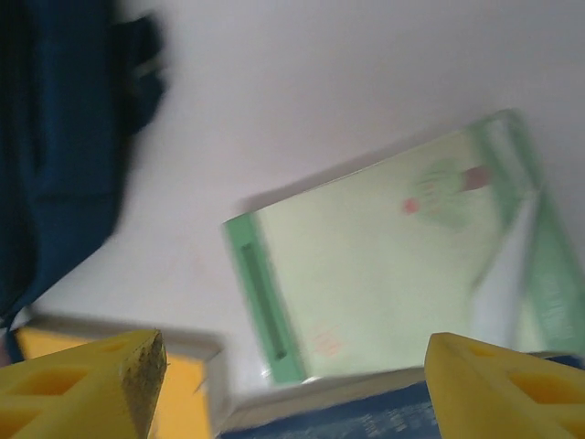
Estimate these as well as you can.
left or right of the jaws: the dark blue printed booklet located at x=393, y=416
Answer in a sentence.
Answer: Measured against the claw, the dark blue printed booklet located at x=393, y=416 lies right.
